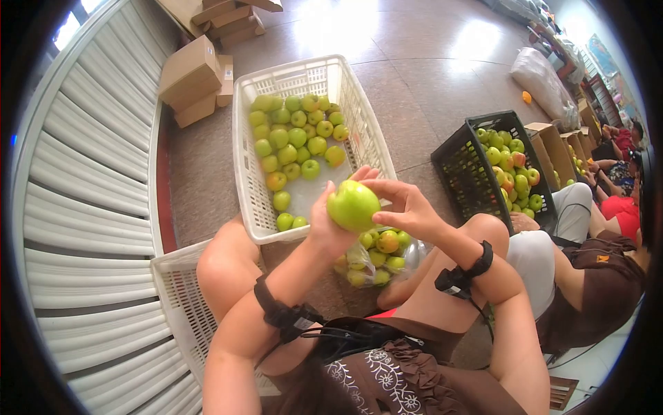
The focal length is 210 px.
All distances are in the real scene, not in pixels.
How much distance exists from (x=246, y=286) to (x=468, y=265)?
33.2cm

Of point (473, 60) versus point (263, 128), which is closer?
point (263, 128)

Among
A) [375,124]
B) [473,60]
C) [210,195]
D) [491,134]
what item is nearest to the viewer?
[375,124]

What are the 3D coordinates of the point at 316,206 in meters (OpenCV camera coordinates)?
(-0.024, 0.009, 0.296)

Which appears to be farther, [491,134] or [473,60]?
[473,60]

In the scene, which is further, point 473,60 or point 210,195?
point 473,60

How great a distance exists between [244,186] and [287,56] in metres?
0.899

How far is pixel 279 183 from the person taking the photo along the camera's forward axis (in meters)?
0.691

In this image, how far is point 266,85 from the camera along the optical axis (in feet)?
2.053

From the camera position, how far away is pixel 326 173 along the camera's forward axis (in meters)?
0.756

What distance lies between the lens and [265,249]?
72.5 cm

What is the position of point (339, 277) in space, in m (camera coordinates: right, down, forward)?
(0.019, 0.268, 0.709)

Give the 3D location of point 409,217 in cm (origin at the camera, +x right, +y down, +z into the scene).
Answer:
(9.8, 2.3, 26.2)

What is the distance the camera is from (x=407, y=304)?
1.416ft

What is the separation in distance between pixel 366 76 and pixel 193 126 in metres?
0.872

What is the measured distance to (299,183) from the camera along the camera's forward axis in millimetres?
767

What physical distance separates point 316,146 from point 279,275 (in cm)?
56.1

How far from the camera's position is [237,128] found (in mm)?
523

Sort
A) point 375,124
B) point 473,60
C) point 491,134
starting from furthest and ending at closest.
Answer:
point 473,60
point 491,134
point 375,124

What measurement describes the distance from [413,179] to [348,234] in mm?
566

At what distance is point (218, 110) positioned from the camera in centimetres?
83.8

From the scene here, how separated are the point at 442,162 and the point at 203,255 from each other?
0.830m

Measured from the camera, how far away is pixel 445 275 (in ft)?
0.945
